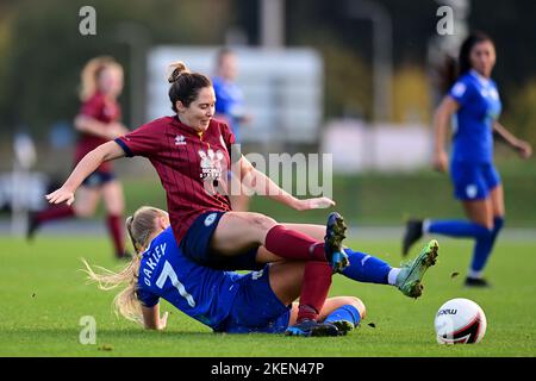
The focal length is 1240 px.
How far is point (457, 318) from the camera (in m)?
7.70
